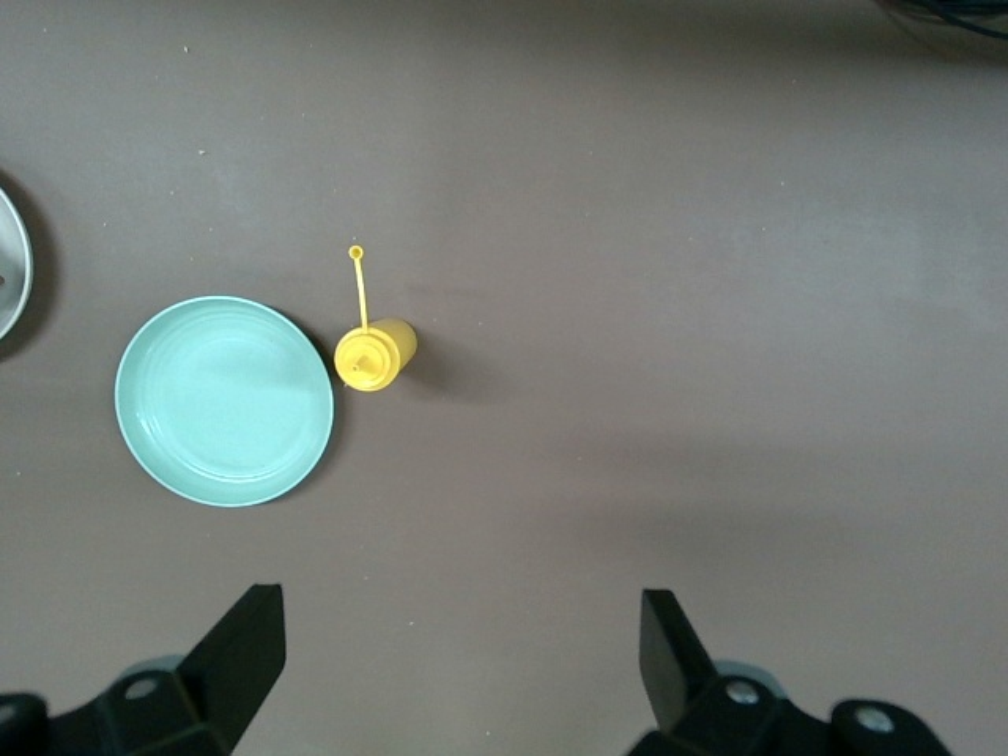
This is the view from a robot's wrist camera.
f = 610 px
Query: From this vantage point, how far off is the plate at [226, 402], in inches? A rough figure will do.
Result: roughly 23 in
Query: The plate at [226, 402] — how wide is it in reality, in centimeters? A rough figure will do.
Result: roughly 20 cm
